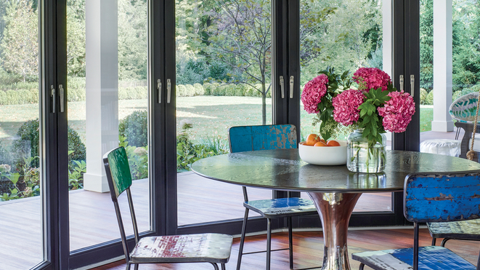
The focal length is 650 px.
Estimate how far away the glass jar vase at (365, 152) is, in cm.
296.7
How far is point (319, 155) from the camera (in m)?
3.16
